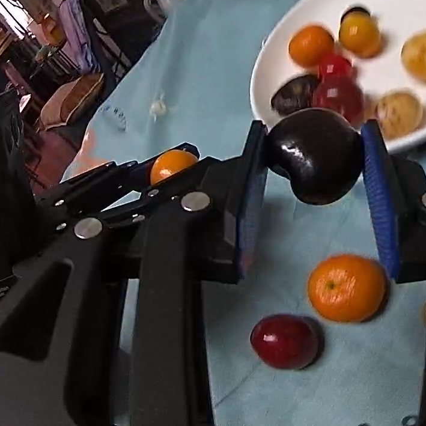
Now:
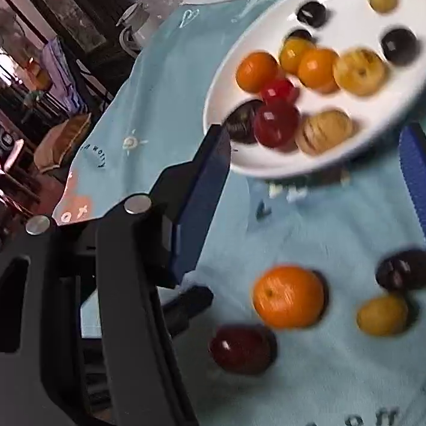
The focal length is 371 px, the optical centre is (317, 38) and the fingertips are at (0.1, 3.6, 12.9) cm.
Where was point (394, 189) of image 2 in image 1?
out of view
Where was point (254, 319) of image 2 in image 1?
[304, 310]
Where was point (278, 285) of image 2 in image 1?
[341, 277]
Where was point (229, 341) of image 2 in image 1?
[272, 333]
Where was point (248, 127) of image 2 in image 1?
[304, 103]
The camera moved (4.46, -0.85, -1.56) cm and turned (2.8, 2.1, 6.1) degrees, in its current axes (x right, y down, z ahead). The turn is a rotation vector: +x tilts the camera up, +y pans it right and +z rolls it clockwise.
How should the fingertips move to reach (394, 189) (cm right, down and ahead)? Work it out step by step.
In image 1: out of view, so can't triangulate
Depth by eye ≈ 22.6 cm
Right of the camera ≈ 5.1 cm
Down from the camera ≈ 10.0 cm
From the fingertips = (right, down, depth) - fingertips = (5.1, 10.0, 22.6) - (0.1, 3.6, 12.9) = (5.0, 6.4, 9.7) cm
If I closed now, would that point be between the fingertips? no
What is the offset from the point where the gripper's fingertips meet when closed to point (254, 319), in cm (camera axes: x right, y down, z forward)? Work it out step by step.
In image 1: (304, 310)
Lens distortion: too large to triangulate
Depth by eye ≈ 20.1 cm
Right of the camera ≈ -4.4 cm
Down from the camera ≈ 19.6 cm
From the fingertips = (right, down, depth) - fingertips = (-4.4, 19.6, 20.1) - (0.1, 3.6, 12.9) = (-4.5, 16.0, 7.2) cm
If I closed now, would that point be between the fingertips? no
